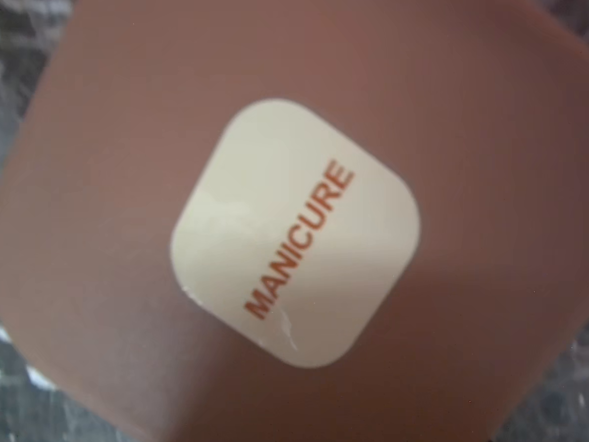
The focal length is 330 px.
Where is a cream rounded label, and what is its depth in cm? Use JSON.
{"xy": [294, 238], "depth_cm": 6.2}
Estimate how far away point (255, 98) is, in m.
0.061
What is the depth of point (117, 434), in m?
0.103
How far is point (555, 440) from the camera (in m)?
0.095
